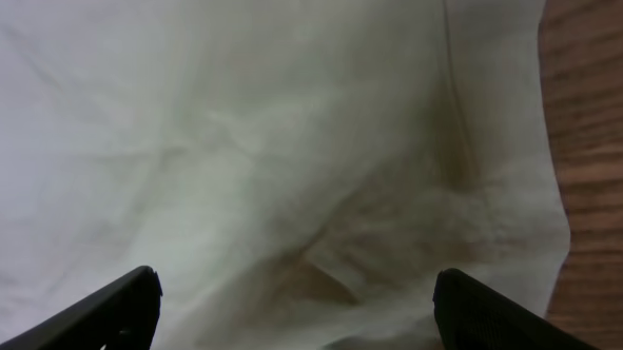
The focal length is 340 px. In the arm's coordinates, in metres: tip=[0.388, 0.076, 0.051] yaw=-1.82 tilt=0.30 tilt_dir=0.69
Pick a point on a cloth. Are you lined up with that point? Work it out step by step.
Cloth: at (260, 132)
Going straight down, the gripper lands at: (329, 207)
Gap right in the image ≈ -0.032 m
Gap up in the image ≈ 0.031 m
Image right, in the arm's axes = (cos(yaw), sin(yaw)) = (cos(-1.82), sin(-1.82)) = (-0.247, -0.969)
Image up, in the arm's axes = (-sin(yaw), cos(yaw)) = (0.969, -0.247)
Move = gap right × image right + gap up × image up = -0.032 × (-0.247, -0.969) + 0.031 × (0.969, -0.247) = (0.038, 0.023) m
Goal = tip + move = (0.388, 0.076) + (0.038, 0.023) = (0.426, 0.099) m
Distance to move = √(0.038² + 0.023²) = 0.044 m
Lined up (within 0.02 m)? 0.044 ≥ 0.02, so no
